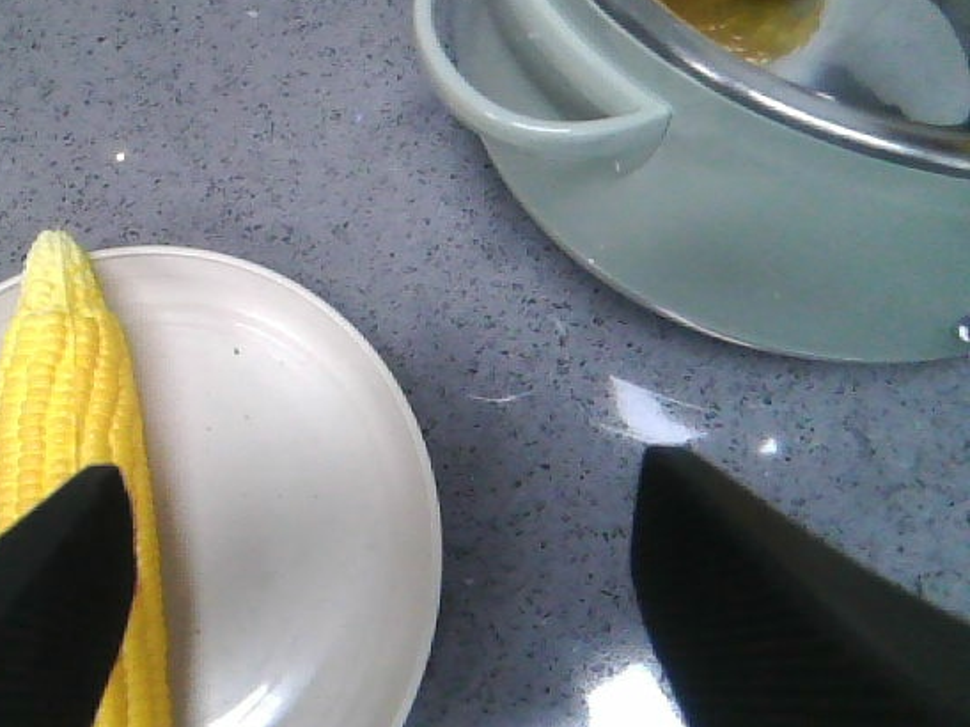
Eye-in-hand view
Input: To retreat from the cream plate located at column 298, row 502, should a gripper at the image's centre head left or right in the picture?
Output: Right
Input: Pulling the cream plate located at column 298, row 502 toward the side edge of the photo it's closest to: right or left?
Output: Left
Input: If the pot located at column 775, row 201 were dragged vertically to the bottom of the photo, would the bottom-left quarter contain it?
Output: No
